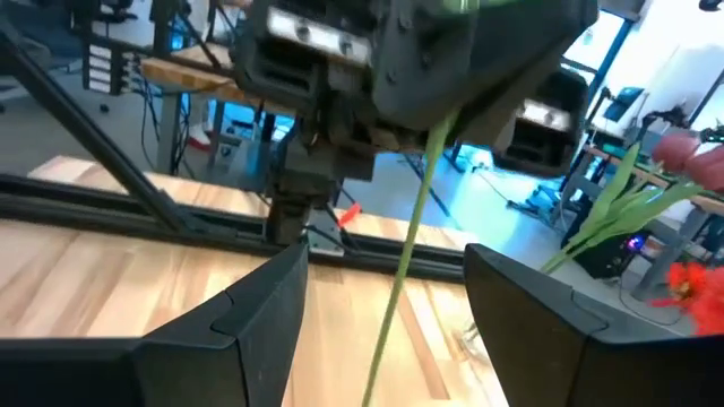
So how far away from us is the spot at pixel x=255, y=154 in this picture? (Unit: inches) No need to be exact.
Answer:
Somewhere near 118 in.
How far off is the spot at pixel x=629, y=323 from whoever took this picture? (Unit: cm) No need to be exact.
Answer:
Close to 6 cm.
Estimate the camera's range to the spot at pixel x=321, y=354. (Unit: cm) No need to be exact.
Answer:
I'd say 38 cm.
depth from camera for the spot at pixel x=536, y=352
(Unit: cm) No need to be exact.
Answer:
7 cm.
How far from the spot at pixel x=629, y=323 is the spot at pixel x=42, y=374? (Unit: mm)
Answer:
My estimate is 81 mm.
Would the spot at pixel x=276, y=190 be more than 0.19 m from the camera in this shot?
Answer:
Yes
